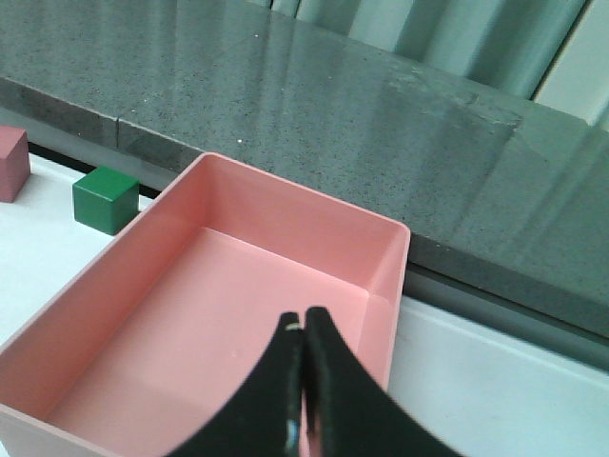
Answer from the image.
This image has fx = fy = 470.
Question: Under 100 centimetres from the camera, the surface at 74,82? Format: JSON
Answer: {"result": true}

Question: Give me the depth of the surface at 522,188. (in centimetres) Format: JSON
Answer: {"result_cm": 66.3}

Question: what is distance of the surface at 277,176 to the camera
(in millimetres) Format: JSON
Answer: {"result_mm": 504}

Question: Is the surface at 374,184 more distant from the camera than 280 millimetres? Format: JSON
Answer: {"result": true}

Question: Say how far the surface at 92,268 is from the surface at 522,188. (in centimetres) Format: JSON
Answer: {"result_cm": 56.5}

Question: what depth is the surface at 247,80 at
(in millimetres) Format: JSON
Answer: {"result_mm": 706}

